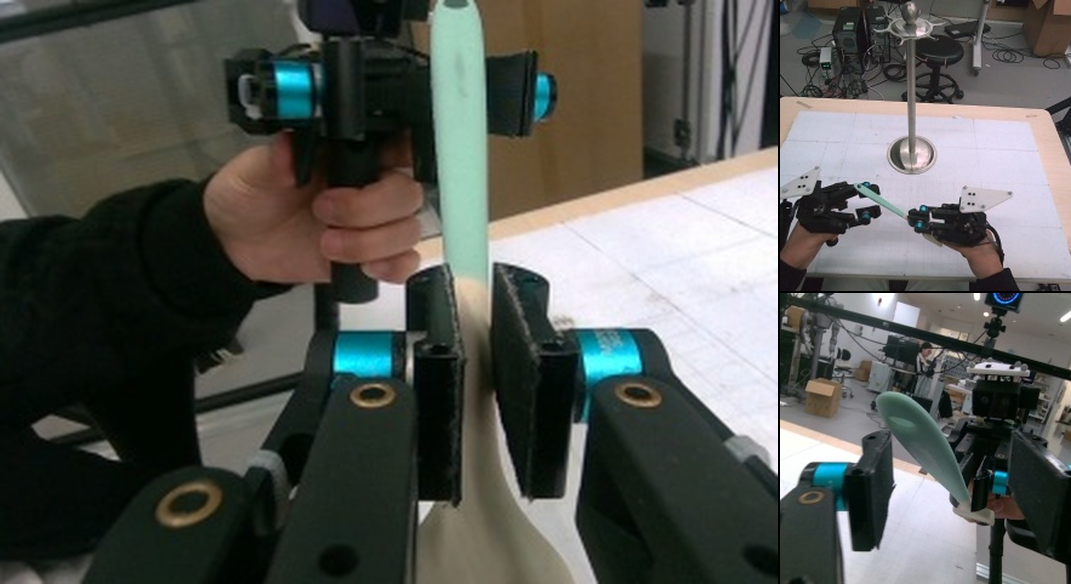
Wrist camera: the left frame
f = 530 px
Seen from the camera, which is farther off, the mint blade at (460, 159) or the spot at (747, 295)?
The spot at (747, 295) is more distant.
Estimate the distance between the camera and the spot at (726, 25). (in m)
The camera is 1.138 m from the spot at (726, 25).
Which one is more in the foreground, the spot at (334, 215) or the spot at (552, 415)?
The spot at (552, 415) is in front.
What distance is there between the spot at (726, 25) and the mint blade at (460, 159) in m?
Around 1.396 m, point to point.
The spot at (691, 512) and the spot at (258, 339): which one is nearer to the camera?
That would be the spot at (691, 512).
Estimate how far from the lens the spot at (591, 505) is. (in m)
Depth: 0.072 m.
